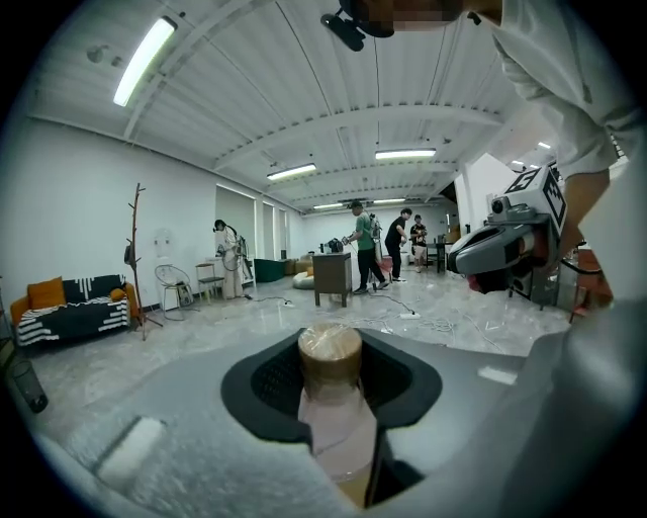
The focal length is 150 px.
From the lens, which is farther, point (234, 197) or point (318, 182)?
point (318, 182)

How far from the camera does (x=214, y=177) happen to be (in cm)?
285.4

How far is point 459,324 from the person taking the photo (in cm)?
120.9

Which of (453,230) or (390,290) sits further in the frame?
(453,230)

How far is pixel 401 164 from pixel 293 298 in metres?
4.017

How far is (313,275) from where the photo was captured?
87.66 inches

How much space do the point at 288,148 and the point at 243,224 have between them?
2406 mm

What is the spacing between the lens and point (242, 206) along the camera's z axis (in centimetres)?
390.4

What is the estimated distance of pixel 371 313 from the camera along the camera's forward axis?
1.833 m

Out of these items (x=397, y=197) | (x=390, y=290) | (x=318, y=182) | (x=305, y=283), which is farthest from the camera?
(x=397, y=197)

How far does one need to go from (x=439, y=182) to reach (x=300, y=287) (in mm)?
5153

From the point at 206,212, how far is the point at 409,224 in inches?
254.10

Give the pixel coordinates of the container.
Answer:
(330, 400)

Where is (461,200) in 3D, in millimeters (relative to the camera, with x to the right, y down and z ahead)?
(3774, -1545, 3262)

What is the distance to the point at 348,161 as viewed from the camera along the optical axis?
3290 millimetres

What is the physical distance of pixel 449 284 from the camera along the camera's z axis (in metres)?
2.592

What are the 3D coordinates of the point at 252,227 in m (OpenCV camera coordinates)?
(-2.203, -0.886, 4.308)

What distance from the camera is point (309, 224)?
570.4 cm
